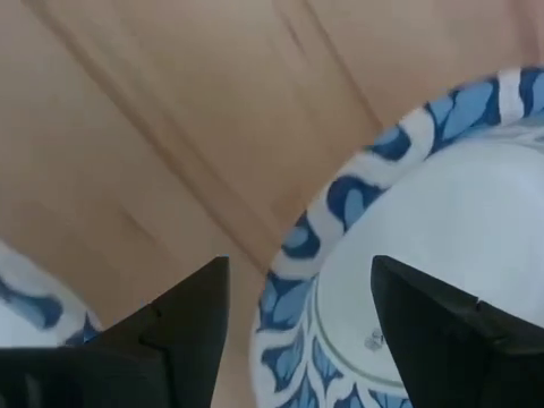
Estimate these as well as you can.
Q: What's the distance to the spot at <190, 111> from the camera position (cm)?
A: 12.9 cm
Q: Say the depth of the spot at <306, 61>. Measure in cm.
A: 12.8 cm
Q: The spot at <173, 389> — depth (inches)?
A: 2.4 in
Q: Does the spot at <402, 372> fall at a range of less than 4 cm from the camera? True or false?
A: false
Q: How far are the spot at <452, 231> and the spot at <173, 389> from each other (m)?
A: 0.139 m
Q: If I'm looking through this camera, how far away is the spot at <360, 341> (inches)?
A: 6.8 in
